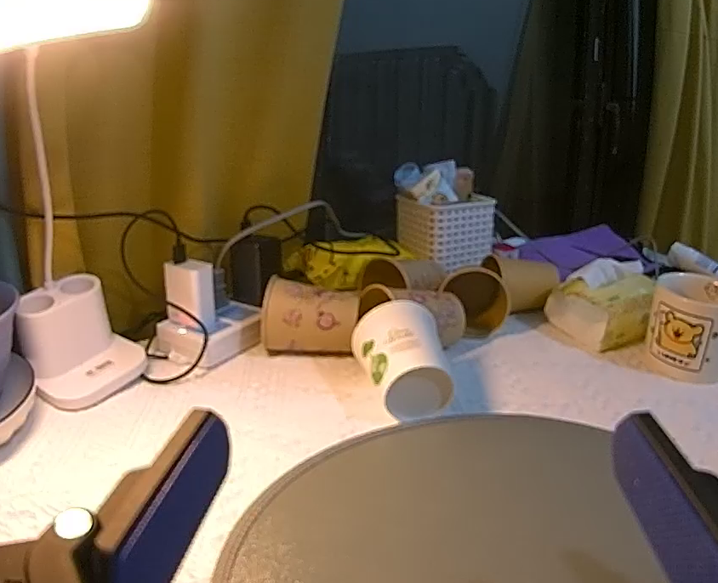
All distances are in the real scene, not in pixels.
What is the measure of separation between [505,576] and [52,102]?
455mm

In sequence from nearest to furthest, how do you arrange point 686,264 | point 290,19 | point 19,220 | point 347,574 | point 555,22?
point 347,574, point 19,220, point 290,19, point 686,264, point 555,22

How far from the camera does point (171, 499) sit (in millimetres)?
89

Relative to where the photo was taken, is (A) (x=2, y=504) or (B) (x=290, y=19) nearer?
(A) (x=2, y=504)

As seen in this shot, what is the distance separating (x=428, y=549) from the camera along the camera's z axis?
0.838ft

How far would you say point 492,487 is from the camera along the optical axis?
0.302 meters

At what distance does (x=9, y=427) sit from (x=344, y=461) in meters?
0.244

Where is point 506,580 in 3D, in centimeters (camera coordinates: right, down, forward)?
(7.1, 14.8, 22.9)

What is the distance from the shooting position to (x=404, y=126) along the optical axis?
2.942ft

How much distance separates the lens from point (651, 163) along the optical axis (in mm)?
1069

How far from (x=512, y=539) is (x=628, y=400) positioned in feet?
0.678

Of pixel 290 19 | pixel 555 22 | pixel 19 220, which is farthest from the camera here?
pixel 555 22

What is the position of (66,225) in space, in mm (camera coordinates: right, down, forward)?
(-260, -56, 407)

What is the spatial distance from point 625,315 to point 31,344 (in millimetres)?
555

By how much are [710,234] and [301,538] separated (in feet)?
3.973

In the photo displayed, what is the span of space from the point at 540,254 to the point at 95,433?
580 mm

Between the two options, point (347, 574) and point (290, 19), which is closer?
point (347, 574)

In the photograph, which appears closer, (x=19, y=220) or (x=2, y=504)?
(x=2, y=504)

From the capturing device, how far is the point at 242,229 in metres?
0.523

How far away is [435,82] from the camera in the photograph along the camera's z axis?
0.930m

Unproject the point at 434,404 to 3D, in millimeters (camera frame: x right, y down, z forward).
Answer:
(55, 85, 382)

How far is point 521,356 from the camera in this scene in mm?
487

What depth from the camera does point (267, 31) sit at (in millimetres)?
465
